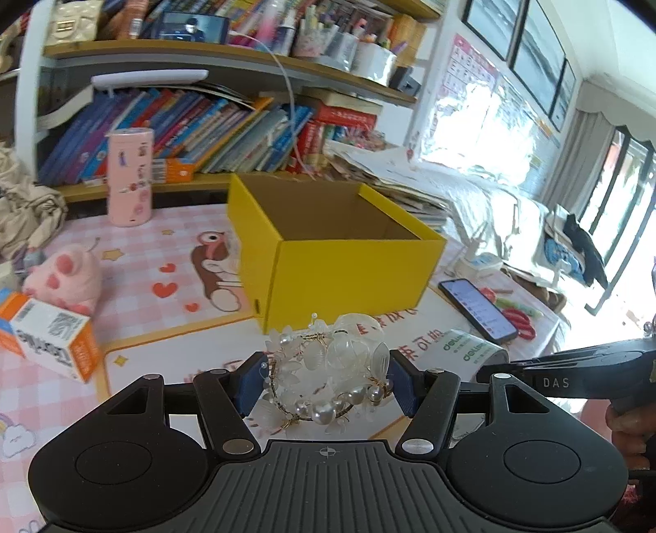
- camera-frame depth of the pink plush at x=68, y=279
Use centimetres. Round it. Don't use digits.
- Twenty-three centimetres.
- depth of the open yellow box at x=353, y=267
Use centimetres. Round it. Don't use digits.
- Thirty-three centimetres.
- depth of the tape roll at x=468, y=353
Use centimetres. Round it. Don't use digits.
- Nineteen centimetres.
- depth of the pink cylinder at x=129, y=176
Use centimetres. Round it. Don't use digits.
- Thirty-nine centimetres.
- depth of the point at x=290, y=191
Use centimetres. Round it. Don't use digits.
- Forty-seven centimetres.
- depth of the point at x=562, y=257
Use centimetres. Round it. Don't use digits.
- Two hundred three centimetres.
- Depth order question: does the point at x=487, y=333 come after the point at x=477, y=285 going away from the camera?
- No.
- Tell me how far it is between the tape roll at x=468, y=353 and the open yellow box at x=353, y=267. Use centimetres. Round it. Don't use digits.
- Seventeen centimetres.
